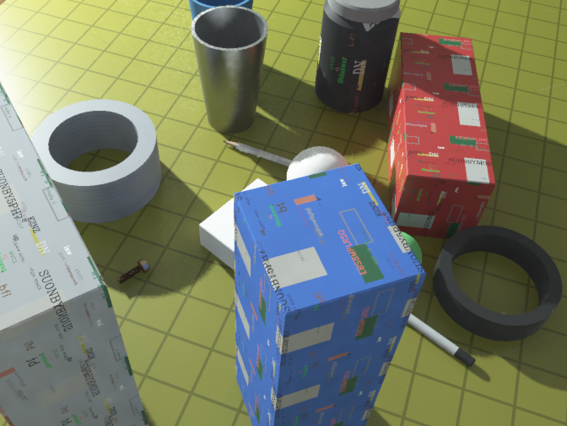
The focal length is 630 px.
the pencil at (260, 153) depth (from camera) = 0.595m
the box at (436, 137) camera range = 0.521m
lens-to-cup at (229, 67) distance = 0.547m
depth to the point at (63, 226) = 0.271m
camera-nearest of the point at (29, 200) and the point at (271, 173) = The point at (29, 200)
the point at (506, 391) z distance from camera = 0.461m
est. distance the box at (436, 137) to the point at (63, 226) = 0.341m
